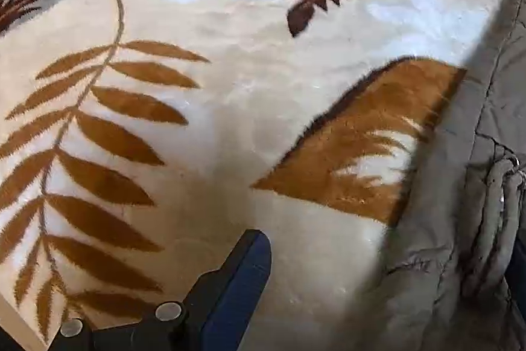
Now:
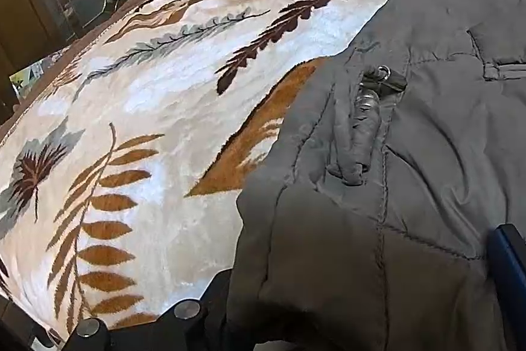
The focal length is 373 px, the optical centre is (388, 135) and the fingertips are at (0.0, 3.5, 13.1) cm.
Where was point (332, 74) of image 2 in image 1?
[476, 126]
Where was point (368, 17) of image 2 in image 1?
[470, 30]
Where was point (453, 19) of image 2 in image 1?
out of view
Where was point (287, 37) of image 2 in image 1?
out of view
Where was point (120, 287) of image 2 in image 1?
[129, 285]
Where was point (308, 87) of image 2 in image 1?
[450, 129]
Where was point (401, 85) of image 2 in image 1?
out of view
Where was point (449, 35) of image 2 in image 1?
out of view
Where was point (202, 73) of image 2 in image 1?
out of view
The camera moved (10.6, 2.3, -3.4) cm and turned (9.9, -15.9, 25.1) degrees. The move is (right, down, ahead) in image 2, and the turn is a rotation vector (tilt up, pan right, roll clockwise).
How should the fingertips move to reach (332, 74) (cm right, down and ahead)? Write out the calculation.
In image 1: (476, 126)
Lens distortion: small
With the camera's turn undone = (476, 126) rotated by (-9.9, 15.9, -25.1) degrees = (594, 127)
Parallax in x = 594 - 332 = 262 px
Pixels from centre = 594 - 388 = 206 px
Depth = (focal length * move right - pixels from centre * move ahead) / parallax = (373 * 10.6 - 206 * (-3.4)) / 262 = (3953.8 - (-700.4)) / 262 = 4654.2 / 262 = 17.8 cm
Right of the camera = (x - centre x) * depth / focal length = (332 - 388) * 17.8 / 373 = -2.7 cm
Down from the camera = (y - centre y) * depth / focal length = (74 - 135) * 17.8 / 373 = -2.9 cm
From the fingertips = (right, down, depth) - fingertips = (-2.7, -2.9, 17.8) - (0.0, 3.5, 13.1) = (-2.7, -6.4, 4.7) cm
Between the fingers? no
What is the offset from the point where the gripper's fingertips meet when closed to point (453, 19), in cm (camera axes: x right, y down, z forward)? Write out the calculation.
In image 1: out of view, so can't triangulate
Depth ≈ 19.9 cm
Right of the camera ≈ 3.6 cm
Down from the camera ≈ -6.5 cm
From the fingertips = (right, down, depth) - fingertips = (3.6, -6.5, 19.9) - (0.0, 3.5, 13.1) = (3.6, -10.0, 6.8) cm
Between the fingers? no
